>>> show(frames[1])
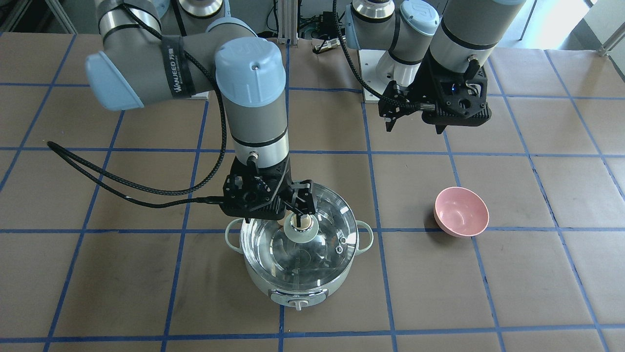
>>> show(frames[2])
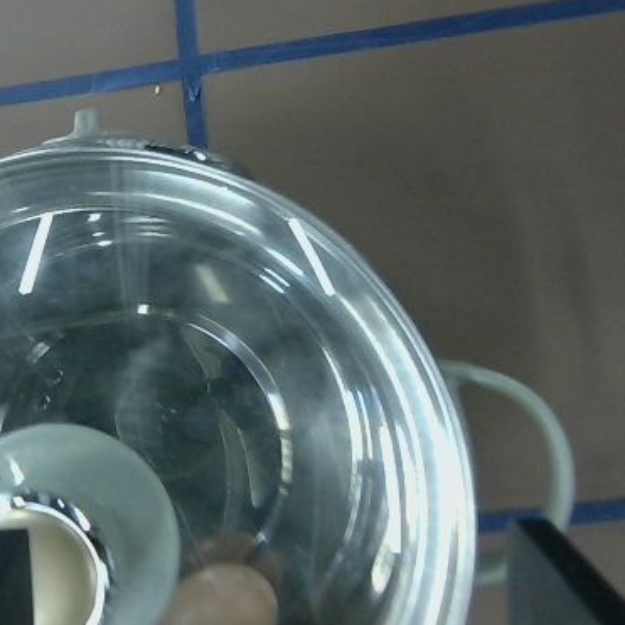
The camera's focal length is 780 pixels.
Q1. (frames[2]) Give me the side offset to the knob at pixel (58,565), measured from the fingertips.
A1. 0.049 m to the left

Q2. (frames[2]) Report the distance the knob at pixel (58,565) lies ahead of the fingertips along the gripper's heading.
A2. Approximately 0.036 m

